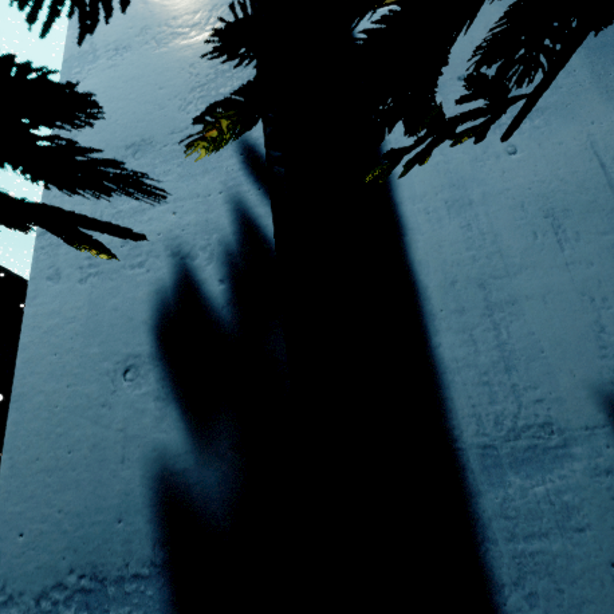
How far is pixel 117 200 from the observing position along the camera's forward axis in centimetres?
157

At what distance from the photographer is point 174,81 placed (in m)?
1.75

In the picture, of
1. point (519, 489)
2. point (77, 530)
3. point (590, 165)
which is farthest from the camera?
point (590, 165)

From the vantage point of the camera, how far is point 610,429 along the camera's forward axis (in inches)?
55.5

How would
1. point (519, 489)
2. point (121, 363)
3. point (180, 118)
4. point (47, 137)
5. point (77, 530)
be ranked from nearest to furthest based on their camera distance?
point (47, 137)
point (77, 530)
point (121, 363)
point (519, 489)
point (180, 118)

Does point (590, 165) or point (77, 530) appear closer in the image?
point (77, 530)

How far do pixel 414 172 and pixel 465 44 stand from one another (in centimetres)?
79

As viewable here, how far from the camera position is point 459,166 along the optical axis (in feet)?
6.27

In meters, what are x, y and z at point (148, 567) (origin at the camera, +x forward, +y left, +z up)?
(1.06, 0.40, -0.66)

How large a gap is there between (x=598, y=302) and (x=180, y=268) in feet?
4.87

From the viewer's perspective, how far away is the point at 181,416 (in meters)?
1.20

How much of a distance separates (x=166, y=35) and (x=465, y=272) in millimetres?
1629

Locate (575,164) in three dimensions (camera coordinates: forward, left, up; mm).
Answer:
(1800, -1109, 587)

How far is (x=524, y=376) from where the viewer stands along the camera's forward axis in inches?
60.1

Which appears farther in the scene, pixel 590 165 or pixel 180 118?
pixel 590 165

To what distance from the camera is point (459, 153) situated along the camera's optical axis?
1.94 meters

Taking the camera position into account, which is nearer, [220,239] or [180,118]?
[220,239]

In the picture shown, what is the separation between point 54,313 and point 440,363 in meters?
1.37

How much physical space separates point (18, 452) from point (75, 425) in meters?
0.20

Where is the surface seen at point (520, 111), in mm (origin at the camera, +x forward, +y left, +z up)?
(1304, -638, 581)

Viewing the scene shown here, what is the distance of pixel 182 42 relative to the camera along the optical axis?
6.04ft

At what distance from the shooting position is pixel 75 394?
51.0 inches

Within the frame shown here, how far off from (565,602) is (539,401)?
0.59 m
